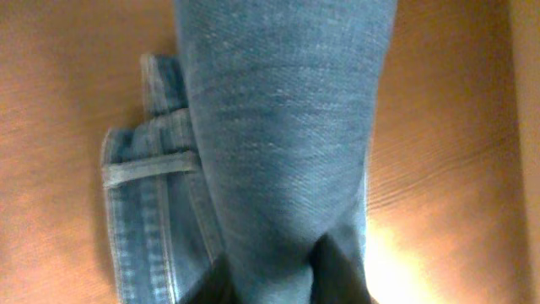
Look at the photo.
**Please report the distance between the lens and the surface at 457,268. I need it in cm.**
35.7 cm

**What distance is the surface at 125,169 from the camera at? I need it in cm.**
21.6 cm

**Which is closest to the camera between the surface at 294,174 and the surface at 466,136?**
The surface at 294,174

